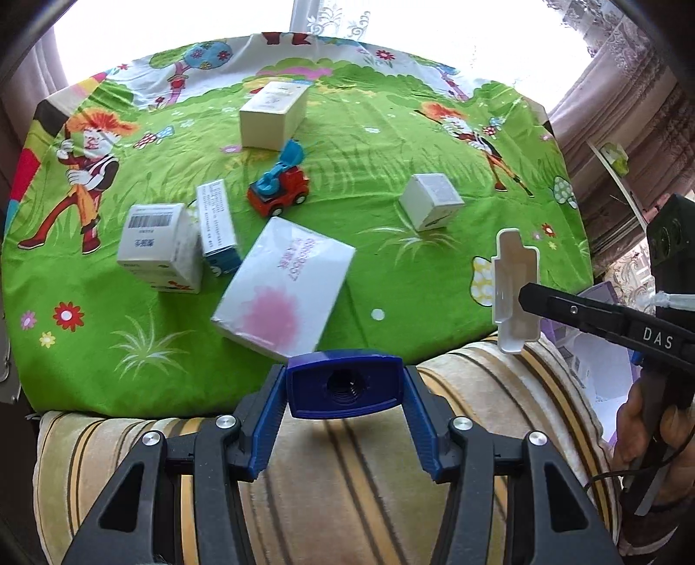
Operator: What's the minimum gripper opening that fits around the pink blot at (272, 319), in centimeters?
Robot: 3.3cm, roughly.
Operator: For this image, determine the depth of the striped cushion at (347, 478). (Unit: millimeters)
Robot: Close to 104mm.
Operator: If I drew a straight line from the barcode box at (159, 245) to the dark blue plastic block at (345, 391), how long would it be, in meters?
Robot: Straight line: 0.126m.
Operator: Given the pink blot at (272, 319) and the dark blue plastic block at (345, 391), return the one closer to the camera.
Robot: The dark blue plastic block is closer.
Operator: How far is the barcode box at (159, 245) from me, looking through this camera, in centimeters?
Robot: 12.2cm, roughly.
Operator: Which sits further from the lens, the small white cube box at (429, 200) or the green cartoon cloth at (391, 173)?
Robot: The green cartoon cloth, it's more distant.
